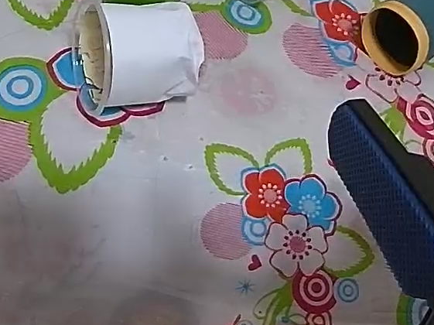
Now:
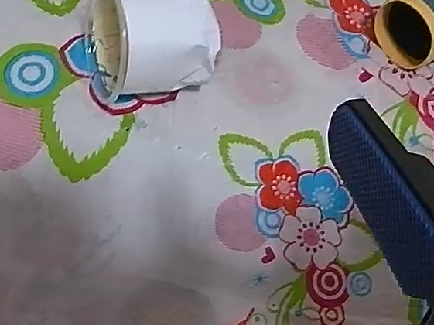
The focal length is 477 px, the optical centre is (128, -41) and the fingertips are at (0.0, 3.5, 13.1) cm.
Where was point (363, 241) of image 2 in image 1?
[351, 248]
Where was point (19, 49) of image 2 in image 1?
[8, 63]
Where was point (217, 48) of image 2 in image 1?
[200, 60]
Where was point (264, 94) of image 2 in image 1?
[250, 104]
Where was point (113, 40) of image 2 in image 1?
[98, 54]
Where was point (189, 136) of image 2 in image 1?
[175, 147]
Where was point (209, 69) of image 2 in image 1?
[193, 80]
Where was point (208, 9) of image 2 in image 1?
[192, 21]
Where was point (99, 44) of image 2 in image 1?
[85, 57]
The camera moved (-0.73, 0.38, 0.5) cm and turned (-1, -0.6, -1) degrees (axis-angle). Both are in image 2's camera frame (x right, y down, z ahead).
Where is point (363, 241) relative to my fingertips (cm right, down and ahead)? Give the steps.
Same point in image 1: (351, 248)
Lens distortion: too large to triangulate
Depth: about 22.7 cm
Right of the camera: about 14.4 cm
Down from the camera: about 17.2 cm
From the fingertips = (right, down, depth) - fingertips = (14.4, 17.2, 22.7) - (0.0, 3.5, 13.1) = (14.4, 13.7, 9.6) cm
Between the fingers? no
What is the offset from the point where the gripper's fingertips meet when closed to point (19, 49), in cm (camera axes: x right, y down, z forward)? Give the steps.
Same point in image 1: (8, 63)
Lens distortion: small
Without the rotation = (8, 63) rotated by (1, 0.6, 1) degrees = (12, 52)
Disparity in x = 12 - 19 = -7 px, too small to triangulate
Depth: about 32.8 cm
Right of the camera: about -7.7 cm
Down from the camera: about 6.4 cm
From the fingertips = (right, down, depth) - fingertips = (-7.7, 6.4, 32.8) - (0.0, 3.5, 13.1) = (-7.7, 2.9, 19.7) cm
Between the fingers? no
